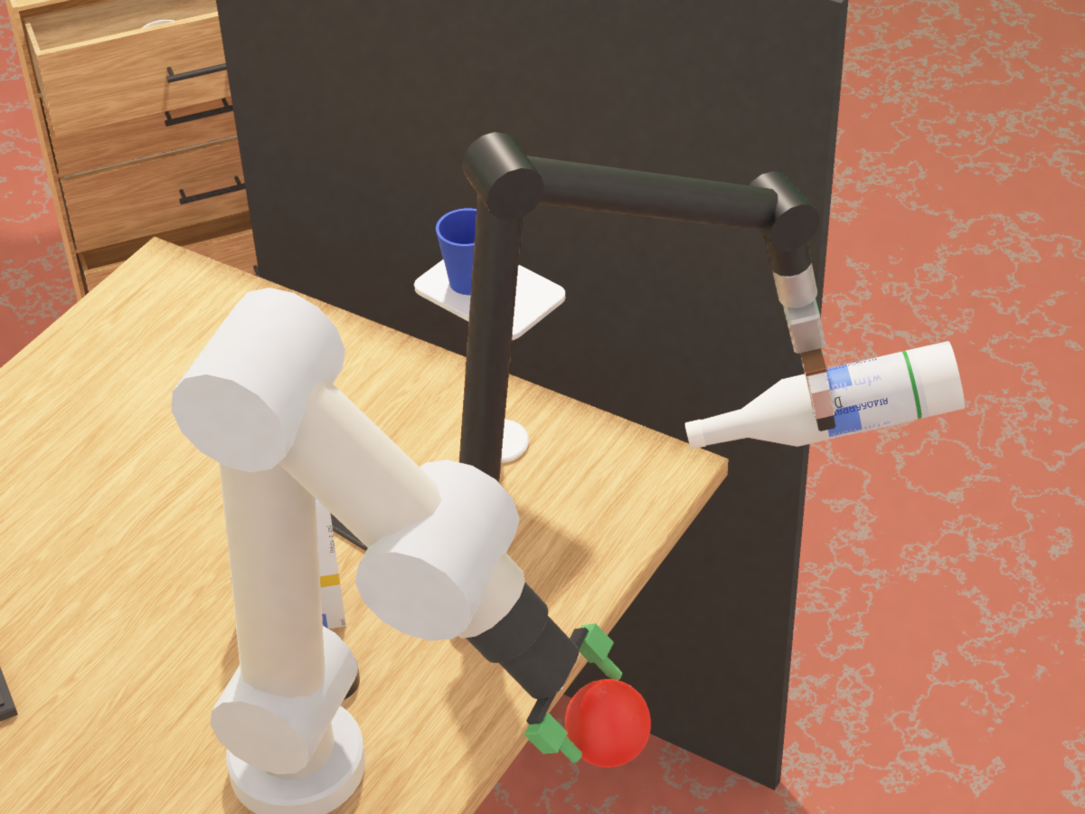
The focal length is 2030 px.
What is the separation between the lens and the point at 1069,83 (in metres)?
4.502

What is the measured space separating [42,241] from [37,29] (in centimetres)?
92.0

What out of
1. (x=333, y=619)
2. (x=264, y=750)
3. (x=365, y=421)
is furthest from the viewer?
(x=333, y=619)

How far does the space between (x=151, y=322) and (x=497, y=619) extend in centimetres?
102.8

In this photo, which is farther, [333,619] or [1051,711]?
[1051,711]

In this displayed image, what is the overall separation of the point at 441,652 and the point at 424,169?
763 mm

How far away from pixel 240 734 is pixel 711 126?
908 mm

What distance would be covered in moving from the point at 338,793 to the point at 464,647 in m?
0.241

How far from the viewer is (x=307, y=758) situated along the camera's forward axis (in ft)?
6.434

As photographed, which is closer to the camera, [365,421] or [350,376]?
[365,421]

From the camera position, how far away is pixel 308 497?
1.785 meters

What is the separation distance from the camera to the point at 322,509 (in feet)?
6.887

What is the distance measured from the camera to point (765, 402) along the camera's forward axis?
2.227 m

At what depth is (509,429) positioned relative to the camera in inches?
95.99

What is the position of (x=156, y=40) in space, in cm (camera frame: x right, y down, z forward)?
(-61.6, -58.6, 324.3)

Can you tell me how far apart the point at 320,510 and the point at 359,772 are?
271mm

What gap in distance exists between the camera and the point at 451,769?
2.082 m

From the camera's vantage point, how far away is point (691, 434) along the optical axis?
224.4 cm

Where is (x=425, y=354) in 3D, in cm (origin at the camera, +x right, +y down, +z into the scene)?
(-14.7, -6.7, 255.4)

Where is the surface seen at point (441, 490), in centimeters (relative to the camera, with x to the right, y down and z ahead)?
(-8.6, 7.1, 173.2)

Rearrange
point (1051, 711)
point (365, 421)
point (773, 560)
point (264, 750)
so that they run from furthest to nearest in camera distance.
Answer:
1. point (1051, 711)
2. point (773, 560)
3. point (264, 750)
4. point (365, 421)

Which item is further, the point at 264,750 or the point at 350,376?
the point at 350,376

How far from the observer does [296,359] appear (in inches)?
65.80
